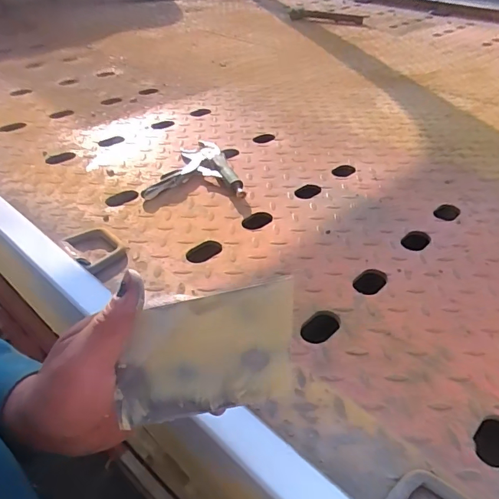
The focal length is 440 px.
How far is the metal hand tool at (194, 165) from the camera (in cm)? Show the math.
Opposite edges: (140, 194), (244, 190)
True size parallel to the image plane ~ 18.8 cm
Size in pixels = sqrt((244 - 140)**2 + (194 - 190)**2) = 104 px
Depth = focal length * true size / size in pixels = 440 * 18.8 / 104 = 79.5 cm
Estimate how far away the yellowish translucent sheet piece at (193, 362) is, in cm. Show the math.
Opposite edges: (116, 375), (292, 335)
True size parallel to the image plane ~ 11.9 cm
Size in pixels = sqrt((292 - 116)**2 + (375 - 335)**2) = 180 px
Depth = focal length * true size / size in pixels = 440 * 11.9 / 180 = 29.1 cm
